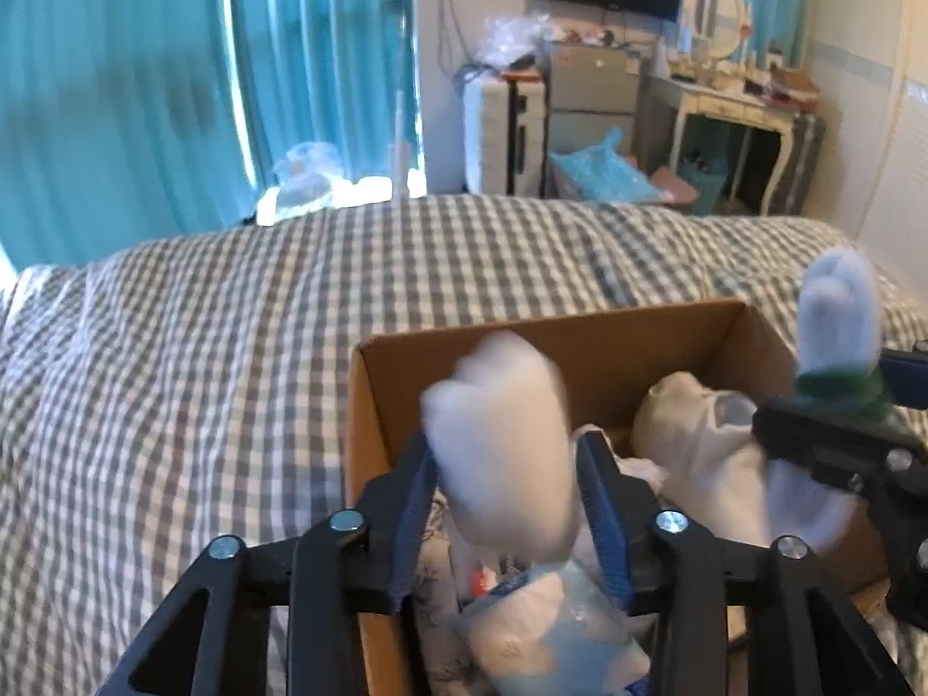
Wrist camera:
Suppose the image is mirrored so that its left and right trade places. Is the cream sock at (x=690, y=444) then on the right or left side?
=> left
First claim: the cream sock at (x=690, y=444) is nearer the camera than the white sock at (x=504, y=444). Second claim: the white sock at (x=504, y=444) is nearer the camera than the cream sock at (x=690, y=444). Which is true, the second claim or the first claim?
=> the second claim
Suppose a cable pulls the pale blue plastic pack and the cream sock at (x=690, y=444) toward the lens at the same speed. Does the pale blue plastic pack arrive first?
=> yes
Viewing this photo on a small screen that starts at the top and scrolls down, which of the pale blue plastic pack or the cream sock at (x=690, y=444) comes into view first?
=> the cream sock
